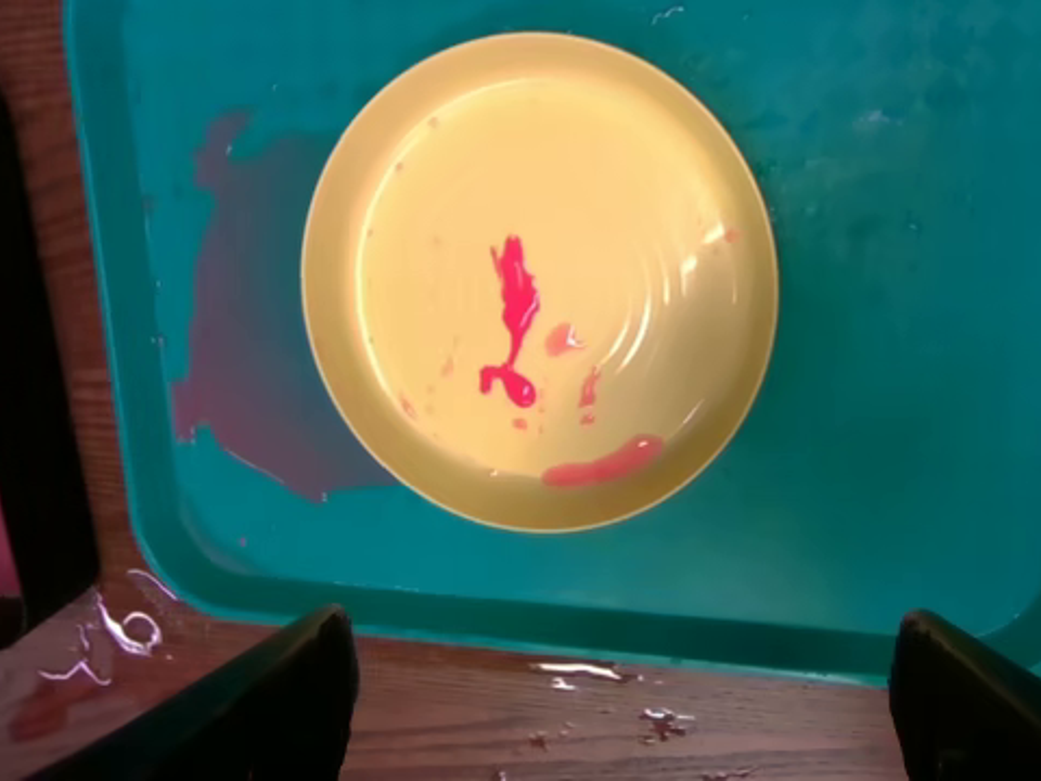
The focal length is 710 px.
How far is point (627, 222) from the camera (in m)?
0.272
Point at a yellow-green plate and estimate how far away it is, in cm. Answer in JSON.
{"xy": [541, 276], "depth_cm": 28.3}
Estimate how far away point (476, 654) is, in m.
0.324
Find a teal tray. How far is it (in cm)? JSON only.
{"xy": [953, 326], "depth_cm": 25.8}
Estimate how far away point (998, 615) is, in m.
0.272
